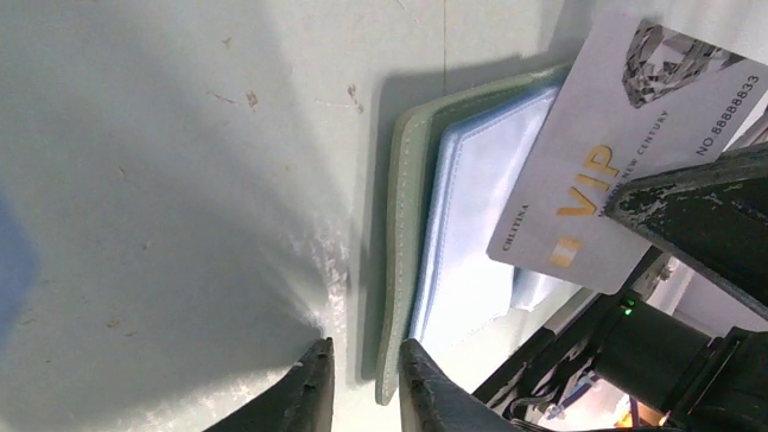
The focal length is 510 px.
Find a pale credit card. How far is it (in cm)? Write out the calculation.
Pixel: (660, 91)
Edge pixels: (569, 280), (690, 37)
Apparent span = sqrt((690 - 569)**2 + (280 - 37)**2) = 271 px
Actual span ~ 8.6 cm
Depth = focal length * actual span / apparent span = 510 * 8.6 / 271 = 16.2 cm
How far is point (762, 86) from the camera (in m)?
0.148
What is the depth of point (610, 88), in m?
0.157
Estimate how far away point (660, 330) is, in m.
0.340
